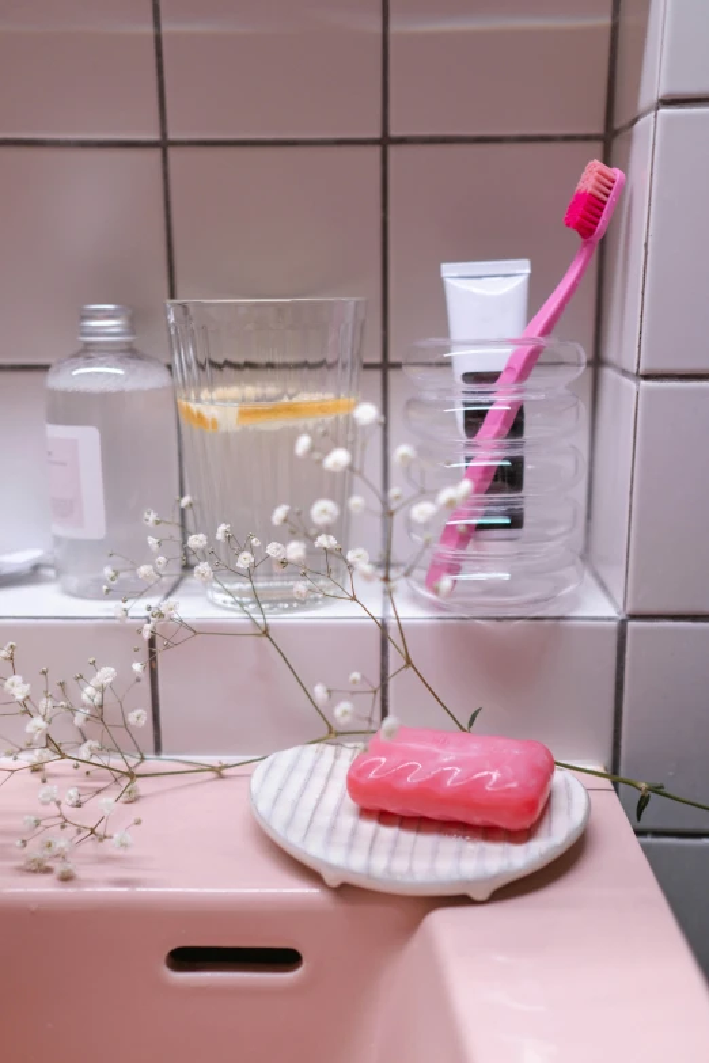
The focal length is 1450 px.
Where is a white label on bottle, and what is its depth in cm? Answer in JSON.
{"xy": [75, 481], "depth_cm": 62.0}
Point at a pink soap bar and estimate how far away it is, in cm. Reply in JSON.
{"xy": [454, 777], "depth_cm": 54.3}
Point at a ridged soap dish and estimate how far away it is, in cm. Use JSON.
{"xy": [401, 842], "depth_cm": 54.2}
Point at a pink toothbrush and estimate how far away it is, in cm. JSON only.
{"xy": [524, 360], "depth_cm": 58.8}
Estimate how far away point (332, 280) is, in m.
0.652
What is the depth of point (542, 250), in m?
0.644
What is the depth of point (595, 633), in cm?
59.9
